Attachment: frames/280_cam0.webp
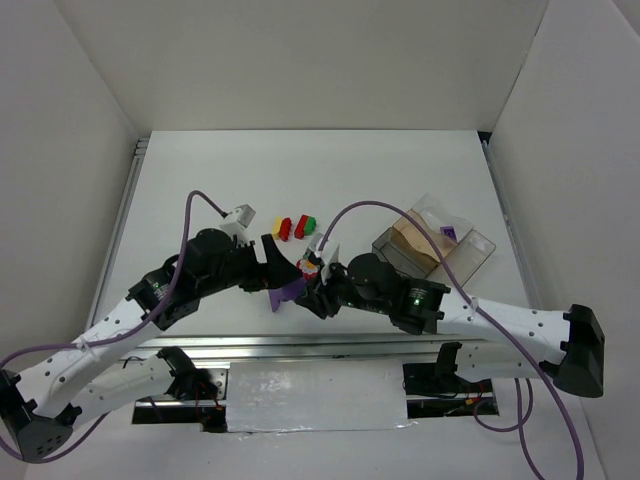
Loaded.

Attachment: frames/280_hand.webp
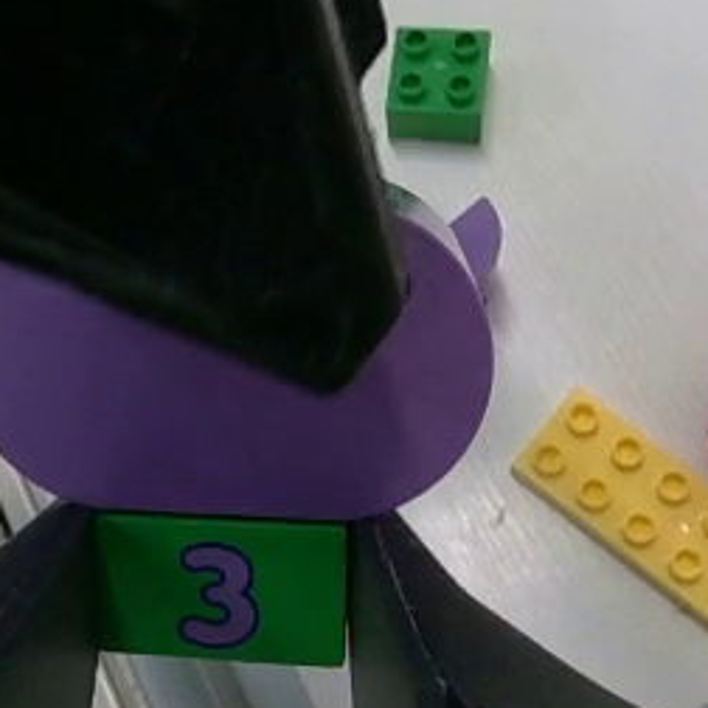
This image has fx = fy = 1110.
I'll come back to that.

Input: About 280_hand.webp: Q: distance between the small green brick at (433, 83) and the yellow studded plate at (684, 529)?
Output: Approx. 16 centimeters
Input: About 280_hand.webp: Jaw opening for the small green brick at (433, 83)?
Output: Approx. 3 centimeters
